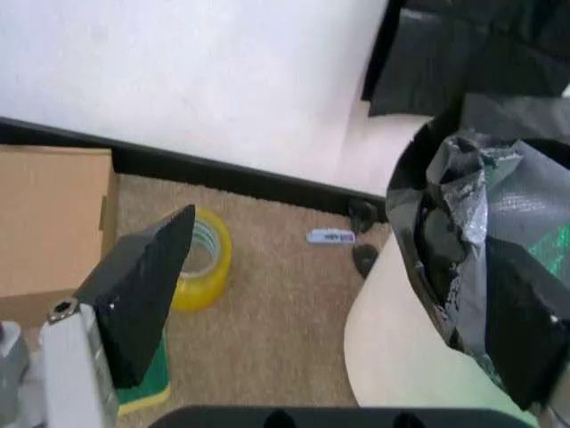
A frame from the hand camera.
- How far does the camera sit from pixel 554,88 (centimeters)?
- 43.8 centimeters
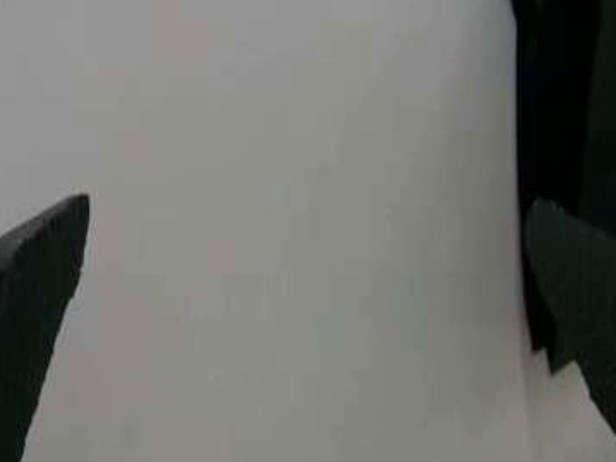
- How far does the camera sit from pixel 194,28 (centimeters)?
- 44.0 centimeters
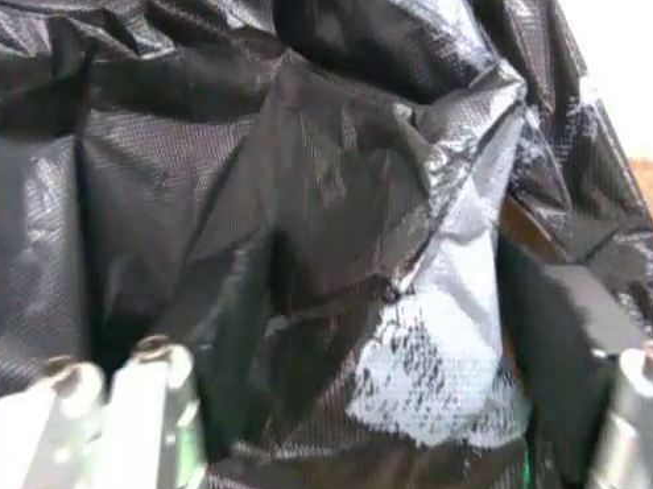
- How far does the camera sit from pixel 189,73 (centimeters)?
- 12.6 centimeters
